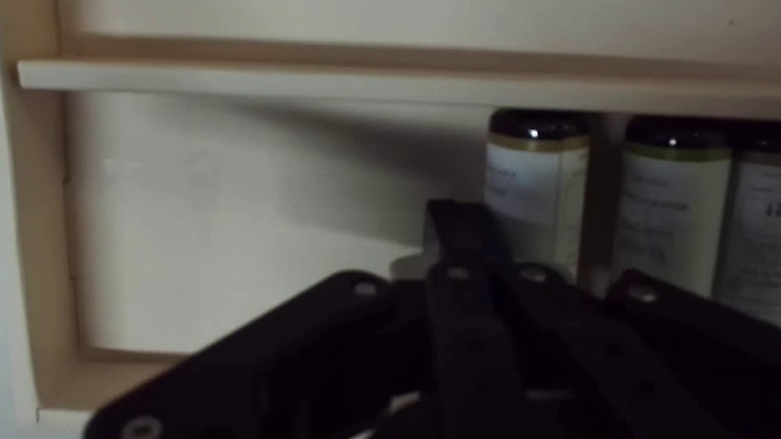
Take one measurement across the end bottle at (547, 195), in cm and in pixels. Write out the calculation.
Real size ≈ 2.4 cm
Endpoints: (483, 190), (584, 198)
Size in the image = √((584 − 483)² + (198 − 190)²) = 101 px
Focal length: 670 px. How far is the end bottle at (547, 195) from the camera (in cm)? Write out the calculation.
Depth = focal length × real size / size in the image = 670 × 2.4 / 101 = 15.9 cm
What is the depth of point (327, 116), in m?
0.177
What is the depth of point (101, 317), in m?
0.194
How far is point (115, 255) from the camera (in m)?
0.188
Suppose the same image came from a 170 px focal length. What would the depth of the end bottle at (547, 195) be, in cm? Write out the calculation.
Depth = focal length × real size / size in the image = 170 × 2.4 / 101 = 4.0 cm
